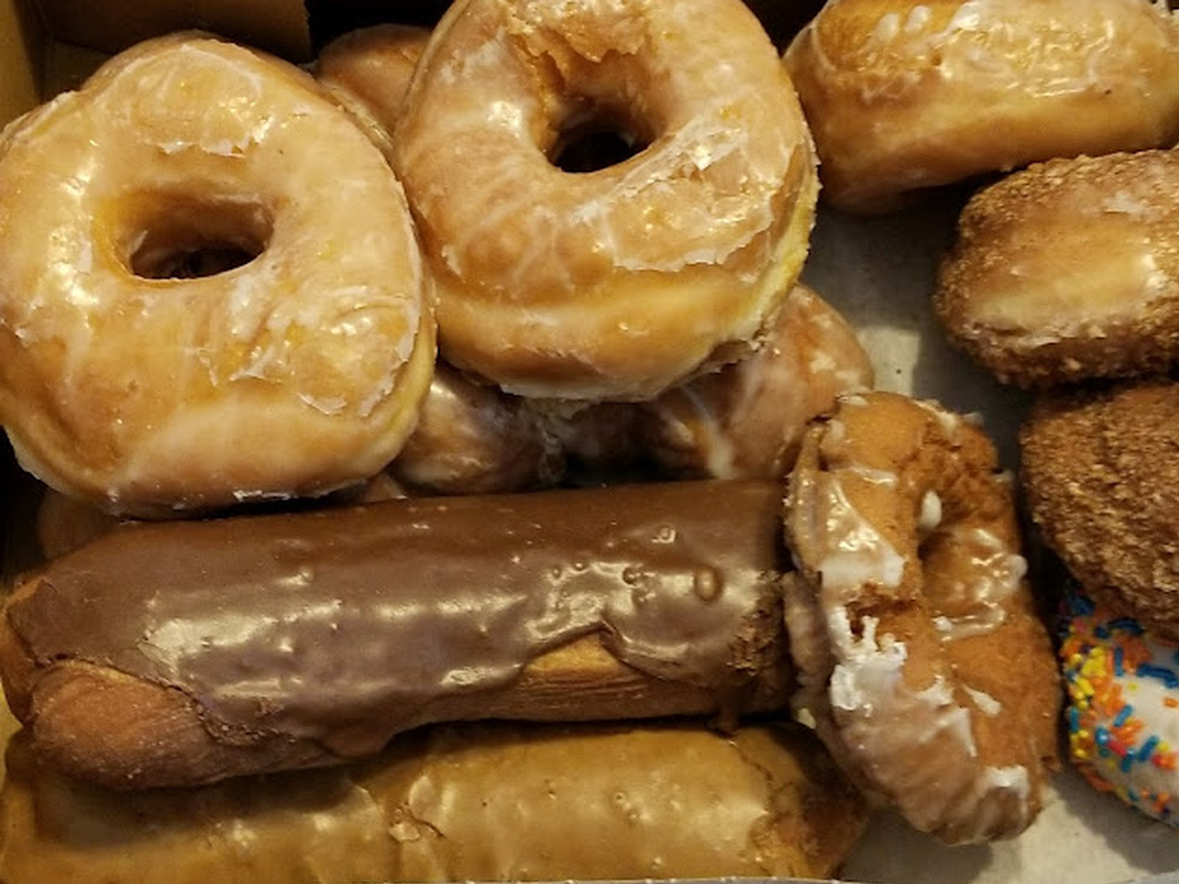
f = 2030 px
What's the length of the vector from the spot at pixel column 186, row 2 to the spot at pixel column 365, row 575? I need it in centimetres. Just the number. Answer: 12.9
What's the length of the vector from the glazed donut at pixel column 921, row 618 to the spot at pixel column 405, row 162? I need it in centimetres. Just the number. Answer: 13.5
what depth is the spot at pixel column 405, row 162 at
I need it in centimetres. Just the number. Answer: 40.0
